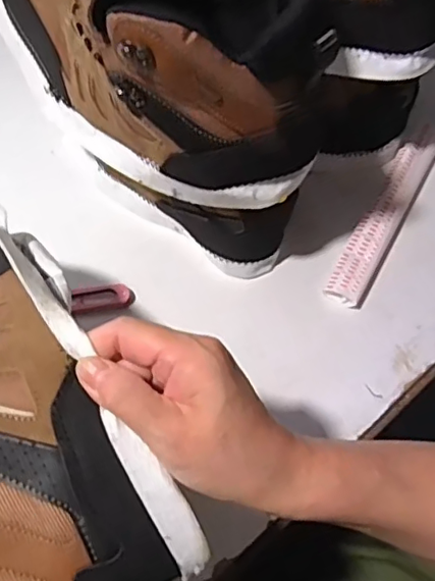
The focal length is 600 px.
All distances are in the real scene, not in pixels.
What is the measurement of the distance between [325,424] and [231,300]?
0.12 metres

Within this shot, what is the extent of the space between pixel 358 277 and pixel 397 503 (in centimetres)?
23.2

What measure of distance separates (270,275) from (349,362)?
0.10m

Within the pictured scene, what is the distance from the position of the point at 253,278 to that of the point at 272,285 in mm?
17

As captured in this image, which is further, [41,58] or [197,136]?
[41,58]

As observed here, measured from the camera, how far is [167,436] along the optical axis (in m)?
0.26

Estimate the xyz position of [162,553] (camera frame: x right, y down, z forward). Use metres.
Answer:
(-0.026, 0.123, 0.270)

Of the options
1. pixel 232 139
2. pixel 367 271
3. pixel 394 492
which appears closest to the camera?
pixel 394 492

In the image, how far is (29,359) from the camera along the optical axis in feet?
0.91

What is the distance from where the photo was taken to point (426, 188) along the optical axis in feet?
1.82

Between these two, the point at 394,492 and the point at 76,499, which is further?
the point at 394,492

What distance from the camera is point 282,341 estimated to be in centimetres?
47.1

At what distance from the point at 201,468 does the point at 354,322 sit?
258 mm

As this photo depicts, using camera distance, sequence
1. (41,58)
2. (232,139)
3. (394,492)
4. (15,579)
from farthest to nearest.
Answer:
(41,58)
(232,139)
(394,492)
(15,579)

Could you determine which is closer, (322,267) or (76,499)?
(76,499)

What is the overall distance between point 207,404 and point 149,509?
5.8 cm

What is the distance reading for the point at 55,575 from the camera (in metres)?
0.26

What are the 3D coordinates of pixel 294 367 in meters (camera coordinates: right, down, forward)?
(0.060, 0.061, 0.464)

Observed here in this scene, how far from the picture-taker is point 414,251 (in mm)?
520

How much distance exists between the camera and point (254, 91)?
1.124 ft

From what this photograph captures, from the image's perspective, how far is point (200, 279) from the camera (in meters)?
0.49

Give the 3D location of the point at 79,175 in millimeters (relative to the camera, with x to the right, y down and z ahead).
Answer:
(-126, -103, 547)

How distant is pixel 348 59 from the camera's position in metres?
0.47
